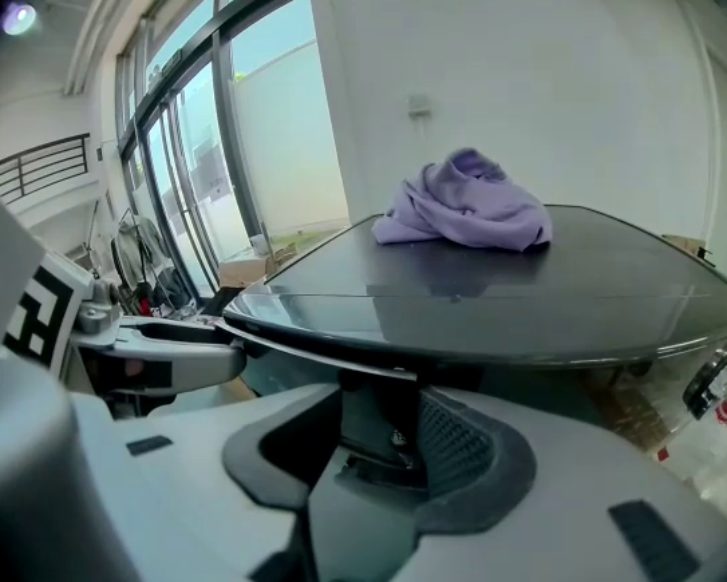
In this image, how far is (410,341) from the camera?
0.100 metres

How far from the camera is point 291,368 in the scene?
123mm

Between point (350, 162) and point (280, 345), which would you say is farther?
point (350, 162)

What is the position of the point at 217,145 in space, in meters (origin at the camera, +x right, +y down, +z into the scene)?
(-1.192, -1.154, 1.220)

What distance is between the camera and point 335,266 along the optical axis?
0.188 metres

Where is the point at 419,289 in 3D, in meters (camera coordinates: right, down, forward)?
(0.037, -0.001, 0.130)

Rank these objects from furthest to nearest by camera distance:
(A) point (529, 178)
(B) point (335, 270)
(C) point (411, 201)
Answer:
(A) point (529, 178) → (C) point (411, 201) → (B) point (335, 270)

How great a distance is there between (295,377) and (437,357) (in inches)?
3.55

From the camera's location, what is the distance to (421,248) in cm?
22.6

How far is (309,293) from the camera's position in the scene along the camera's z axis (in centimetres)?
15.2

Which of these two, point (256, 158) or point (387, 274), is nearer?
point (387, 274)

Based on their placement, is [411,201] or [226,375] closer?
[226,375]

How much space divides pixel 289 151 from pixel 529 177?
4.315ft

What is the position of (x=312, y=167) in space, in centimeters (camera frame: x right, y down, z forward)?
(-32.0, -74.9, 110.9)

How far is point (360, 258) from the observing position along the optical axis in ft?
0.633

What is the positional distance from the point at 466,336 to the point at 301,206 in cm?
138.4

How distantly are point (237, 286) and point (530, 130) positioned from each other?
1.644 meters

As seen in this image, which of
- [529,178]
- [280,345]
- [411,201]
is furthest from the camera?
[529,178]

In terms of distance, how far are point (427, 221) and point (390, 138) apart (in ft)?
2.321

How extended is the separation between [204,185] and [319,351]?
2175mm

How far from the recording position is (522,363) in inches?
2.85

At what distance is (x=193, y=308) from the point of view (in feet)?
7.296

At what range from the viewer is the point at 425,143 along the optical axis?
662 millimetres
